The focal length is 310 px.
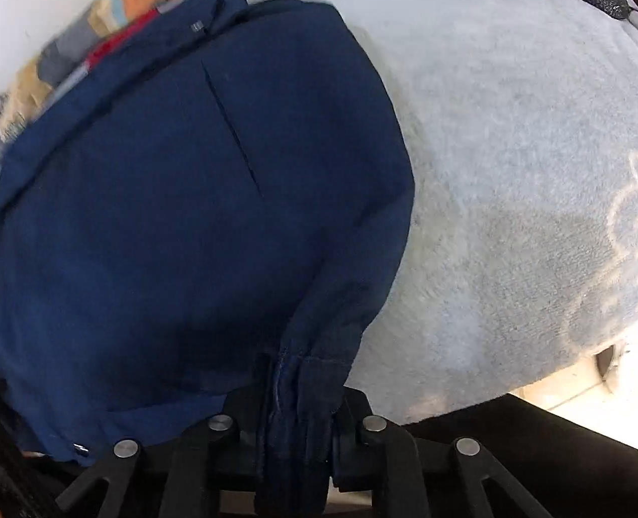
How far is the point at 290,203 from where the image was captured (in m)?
0.14

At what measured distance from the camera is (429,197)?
0.14 meters

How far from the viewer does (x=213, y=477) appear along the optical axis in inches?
2.23

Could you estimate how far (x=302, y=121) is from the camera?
0.484 ft

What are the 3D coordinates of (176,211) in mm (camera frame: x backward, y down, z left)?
(-157, -27, 78)

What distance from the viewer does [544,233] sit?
123 mm

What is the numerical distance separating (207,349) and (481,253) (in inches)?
5.68

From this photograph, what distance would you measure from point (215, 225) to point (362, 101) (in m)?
0.10

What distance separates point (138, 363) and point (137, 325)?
2.4 cm

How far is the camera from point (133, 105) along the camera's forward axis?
18.0 centimetres

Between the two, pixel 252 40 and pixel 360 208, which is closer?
pixel 360 208

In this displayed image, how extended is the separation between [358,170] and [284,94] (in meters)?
0.06

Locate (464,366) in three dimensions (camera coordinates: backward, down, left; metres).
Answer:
(-0.131, 0.050, -0.071)

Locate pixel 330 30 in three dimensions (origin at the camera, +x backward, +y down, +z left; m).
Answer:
(-0.147, -0.137, -0.010)

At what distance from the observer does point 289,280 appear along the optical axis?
0.14m

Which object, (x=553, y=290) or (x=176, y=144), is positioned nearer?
(x=553, y=290)

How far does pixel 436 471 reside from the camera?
2.37 inches

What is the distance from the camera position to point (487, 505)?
0.04 meters

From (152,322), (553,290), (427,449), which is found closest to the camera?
(427,449)

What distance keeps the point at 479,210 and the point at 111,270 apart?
212 millimetres

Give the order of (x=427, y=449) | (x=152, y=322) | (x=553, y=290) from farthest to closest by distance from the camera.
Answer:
1. (x=152, y=322)
2. (x=553, y=290)
3. (x=427, y=449)

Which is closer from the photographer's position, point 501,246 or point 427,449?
point 427,449

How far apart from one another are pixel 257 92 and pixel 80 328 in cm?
19.7
